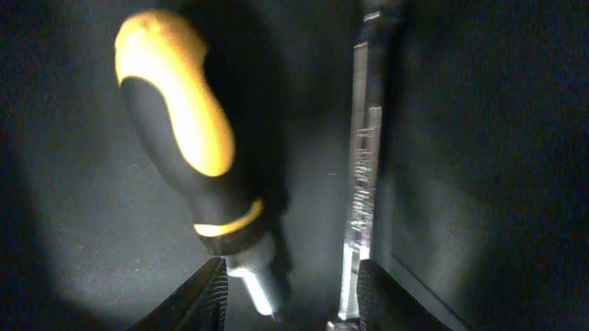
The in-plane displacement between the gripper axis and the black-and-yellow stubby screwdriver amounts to 0.03 metres to the left and 0.03 metres up.
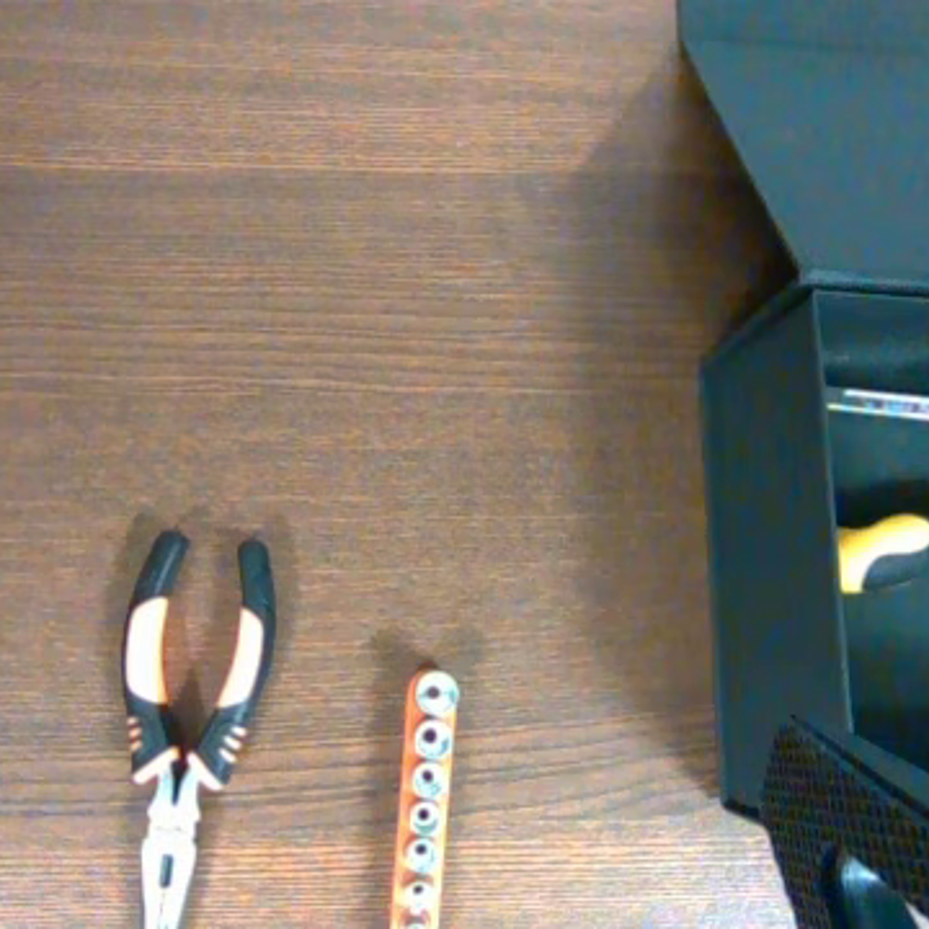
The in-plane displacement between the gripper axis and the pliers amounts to 0.07 metres to the left and 0.16 metres down.
